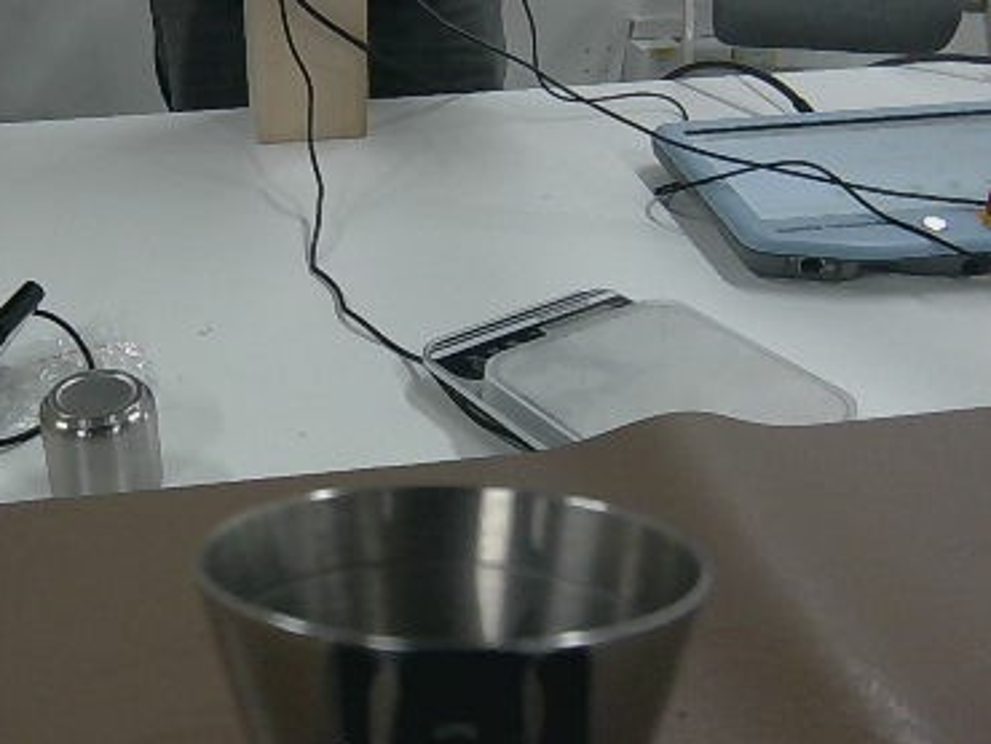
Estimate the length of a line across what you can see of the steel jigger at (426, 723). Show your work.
True size ≈ 6.9 cm
Edges: (245, 723), (660, 723)
Size in the image = 660 - 245 = 415 px
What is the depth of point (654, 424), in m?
0.479
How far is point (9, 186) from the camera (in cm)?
97.6
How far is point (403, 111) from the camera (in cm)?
110.5
